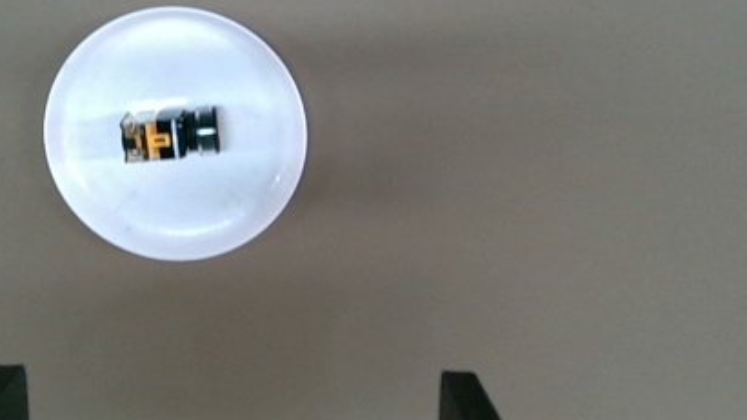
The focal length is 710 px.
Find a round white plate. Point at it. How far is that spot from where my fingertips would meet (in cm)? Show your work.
Where the fingertips would meet: at (240, 388), depth ~ 16.4 cm
Round white plate: at (195, 206), depth ~ 52.0 cm
Ahead = object depth - fingertip depth = 52.0 - 16.4 = 35.6 cm
Right of the fingertips ~ -5.6 cm
Down from the fingertips ~ -0.5 cm
Straight-line distance = sqrt(ahead**2 + right**2 + down**2) = sqrt(35.6**2 + (-5.6)**2 + (-0.5)**2) = 36.0 cm
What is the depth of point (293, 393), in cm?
56.7
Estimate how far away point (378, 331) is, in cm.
55.8
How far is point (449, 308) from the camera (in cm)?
55.7
